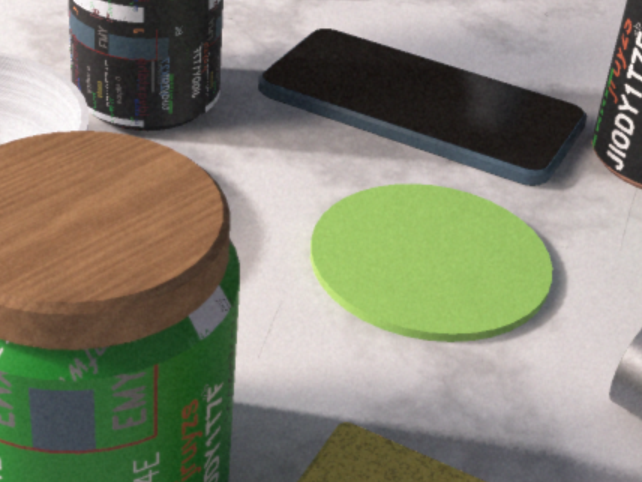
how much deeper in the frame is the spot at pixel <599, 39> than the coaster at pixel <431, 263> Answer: ~176 mm
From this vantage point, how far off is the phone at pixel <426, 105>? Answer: ~558 mm
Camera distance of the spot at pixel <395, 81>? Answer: ~574 mm
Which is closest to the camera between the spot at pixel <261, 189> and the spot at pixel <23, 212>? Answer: The spot at pixel <23, 212>
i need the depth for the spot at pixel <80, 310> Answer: ~282 mm
